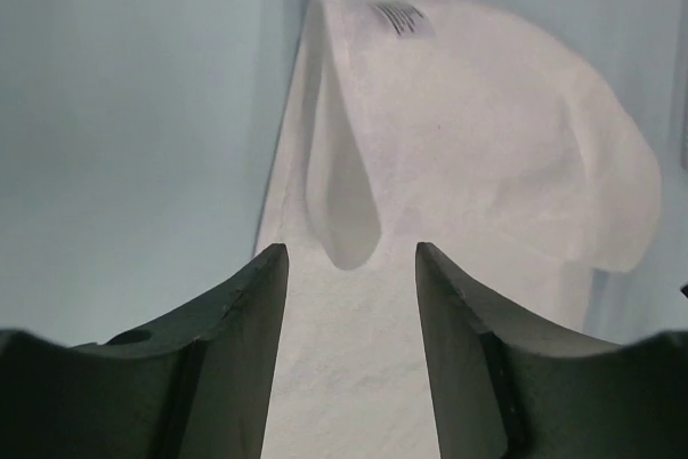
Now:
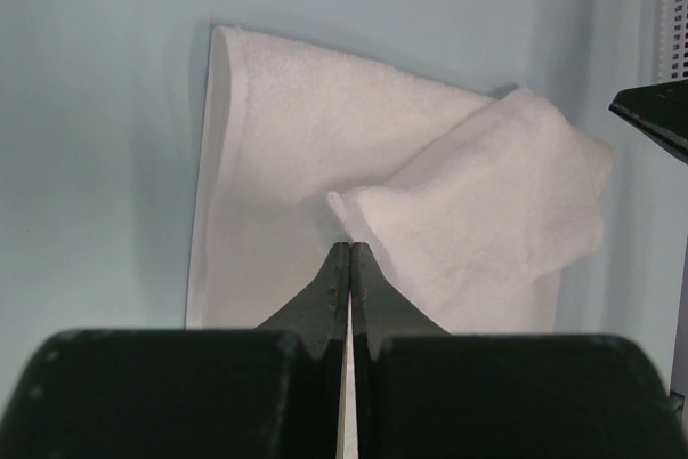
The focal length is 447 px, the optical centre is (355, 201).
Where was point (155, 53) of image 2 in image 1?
[256, 13]
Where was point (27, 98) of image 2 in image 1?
[141, 36]
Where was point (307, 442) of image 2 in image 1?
on the gripper
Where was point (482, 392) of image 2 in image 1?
on the gripper
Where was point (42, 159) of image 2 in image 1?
[145, 96]
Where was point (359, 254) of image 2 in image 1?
on the gripper
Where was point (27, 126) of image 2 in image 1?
[137, 62]
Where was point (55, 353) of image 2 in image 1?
on the gripper
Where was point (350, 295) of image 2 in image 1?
on the gripper
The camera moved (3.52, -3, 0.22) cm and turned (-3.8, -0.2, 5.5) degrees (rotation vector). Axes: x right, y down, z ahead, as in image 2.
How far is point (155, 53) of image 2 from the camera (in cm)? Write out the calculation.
Same point in image 1: (256, 13)
Lens distortion: small
Corrected for the turn = (256, 13) rotated by (3.8, 0.2, -5.5) degrees = (235, -12)
Shift in x = 235 - 155 = 80 px
Pixels from centre = 235 - 355 = -120 px
Depth = (focal length · move right - pixels from centre · move ahead) / shift = (447 · 3.52 - (-120) · 0.22) / 80 = (1573.44 - (-26.4)) / 80 = 1599.84 / 80 = 20.0 cm
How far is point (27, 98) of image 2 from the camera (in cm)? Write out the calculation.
Same point in image 1: (141, 36)
Lens distortion: small
Corrected for the turn = (141, 36) rotated by (3.8, 0.2, -5.5) degrees = (121, 24)
Shift in x = 121 - 27 = 94 px
Pixels from centre = 121 - 355 = -234 px
Depth = (focal length · move right - pixels from centre · move ahead) / shift = (447 · 3.52 - (-234) · 0.22) / 94 = (1573.44 - (-51.48)) / 94 = 1624.92 / 94 = 17.3 cm
